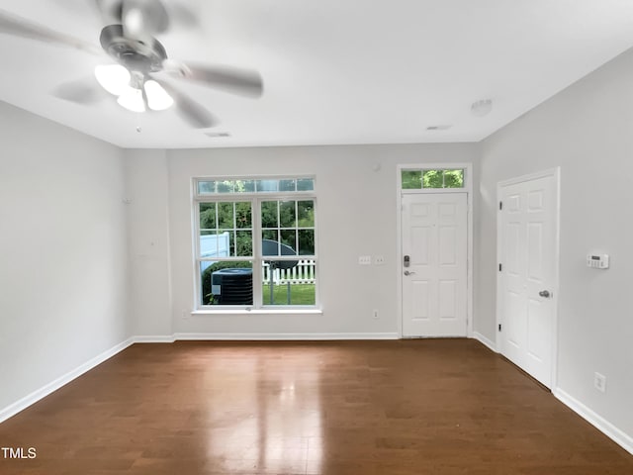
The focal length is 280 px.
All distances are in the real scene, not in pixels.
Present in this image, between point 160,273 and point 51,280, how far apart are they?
1191mm

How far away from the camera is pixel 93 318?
3242mm

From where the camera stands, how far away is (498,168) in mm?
3297

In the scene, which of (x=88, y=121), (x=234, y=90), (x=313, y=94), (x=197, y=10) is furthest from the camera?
(x=88, y=121)

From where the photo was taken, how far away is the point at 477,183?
372 cm

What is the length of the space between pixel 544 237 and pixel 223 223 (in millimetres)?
3759

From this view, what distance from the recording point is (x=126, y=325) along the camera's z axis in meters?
3.77

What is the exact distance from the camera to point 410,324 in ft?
12.5

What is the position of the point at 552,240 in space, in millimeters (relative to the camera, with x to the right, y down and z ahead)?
(2119, 31, 2514)

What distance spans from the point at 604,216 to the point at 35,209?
4741mm

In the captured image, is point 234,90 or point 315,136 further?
point 315,136

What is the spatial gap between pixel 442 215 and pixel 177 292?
12.5ft

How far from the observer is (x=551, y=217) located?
2521mm

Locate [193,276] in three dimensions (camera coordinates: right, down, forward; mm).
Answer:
(-1720, 546, 3910)

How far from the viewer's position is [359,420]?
2.22 m

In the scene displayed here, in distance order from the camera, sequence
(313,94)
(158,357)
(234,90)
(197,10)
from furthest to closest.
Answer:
1. (158,357)
2. (313,94)
3. (234,90)
4. (197,10)

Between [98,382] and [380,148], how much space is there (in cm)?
419

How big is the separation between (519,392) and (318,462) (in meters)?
1.99

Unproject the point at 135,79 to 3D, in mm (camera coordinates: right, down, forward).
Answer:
(-938, -820, 1455)

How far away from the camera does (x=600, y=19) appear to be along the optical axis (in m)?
1.53

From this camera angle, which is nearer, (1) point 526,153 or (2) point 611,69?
(2) point 611,69

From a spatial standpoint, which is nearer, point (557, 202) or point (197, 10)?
point (197, 10)

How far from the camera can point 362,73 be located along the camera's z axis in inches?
79.0
